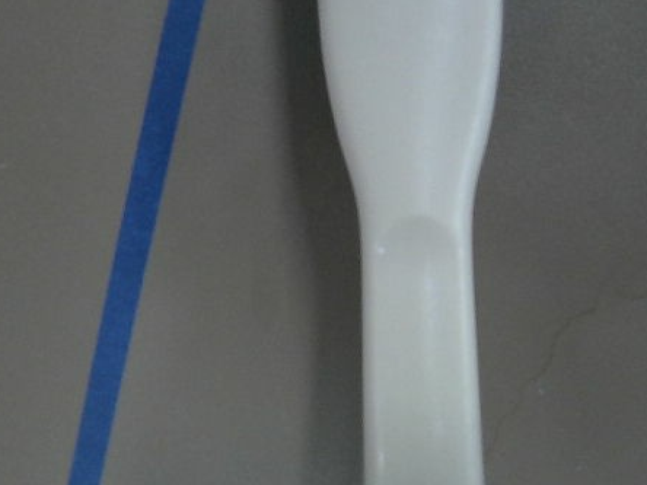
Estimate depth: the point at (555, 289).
195 millimeters.
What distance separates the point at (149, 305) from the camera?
207 millimeters.
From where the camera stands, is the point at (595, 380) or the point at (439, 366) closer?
The point at (439, 366).
